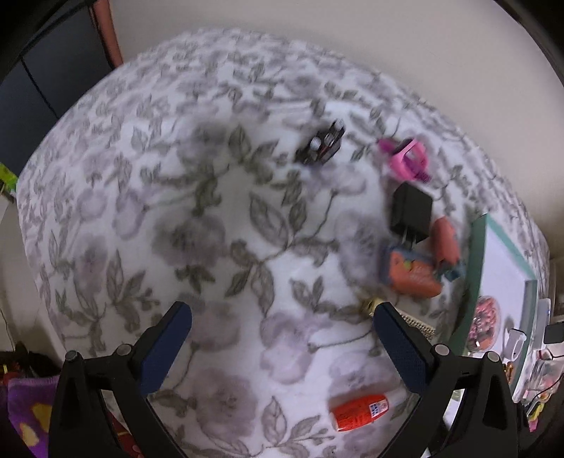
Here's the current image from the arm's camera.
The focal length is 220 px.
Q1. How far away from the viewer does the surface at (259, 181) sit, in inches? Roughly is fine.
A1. 8

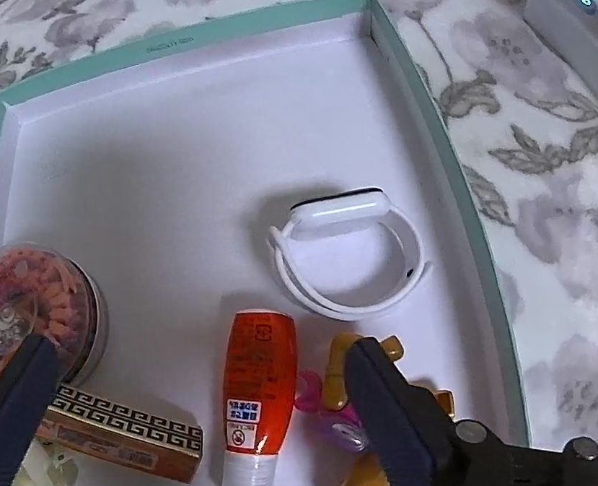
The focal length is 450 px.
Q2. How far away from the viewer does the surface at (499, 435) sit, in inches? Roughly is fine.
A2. 6

